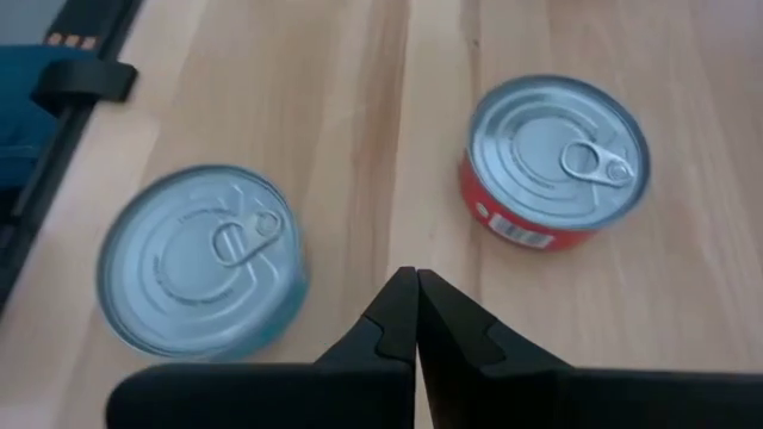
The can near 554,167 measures 8.2 centimeters across.
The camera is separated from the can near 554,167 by 18.1 centimeters.
